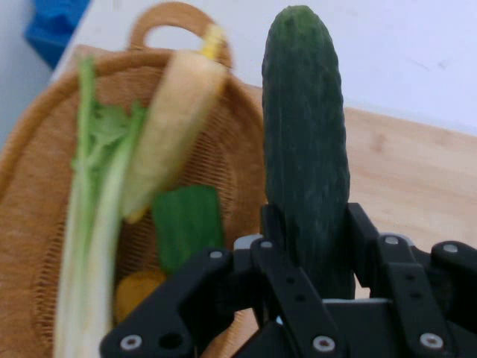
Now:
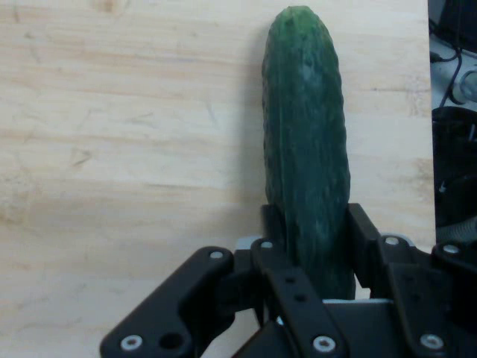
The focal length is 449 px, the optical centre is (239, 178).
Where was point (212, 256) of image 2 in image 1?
on the gripper
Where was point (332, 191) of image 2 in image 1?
moved
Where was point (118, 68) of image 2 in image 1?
[380, 183]
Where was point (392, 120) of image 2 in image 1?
out of view
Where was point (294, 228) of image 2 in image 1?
moved
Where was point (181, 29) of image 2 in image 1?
[417, 167]
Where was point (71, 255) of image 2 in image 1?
hidden
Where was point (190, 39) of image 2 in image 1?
[421, 173]
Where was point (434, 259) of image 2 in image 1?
on the gripper
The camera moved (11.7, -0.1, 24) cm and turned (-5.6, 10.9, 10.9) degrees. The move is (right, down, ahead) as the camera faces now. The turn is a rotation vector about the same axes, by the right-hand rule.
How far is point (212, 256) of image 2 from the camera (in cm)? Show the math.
Same point in image 1: it moves with the camera, so can't triangulate
Depth by eye ≈ 14.5 cm
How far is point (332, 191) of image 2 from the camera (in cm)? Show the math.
Same point in image 1: it moved, so can't triangulate
Depth by eye ≈ 18.7 cm
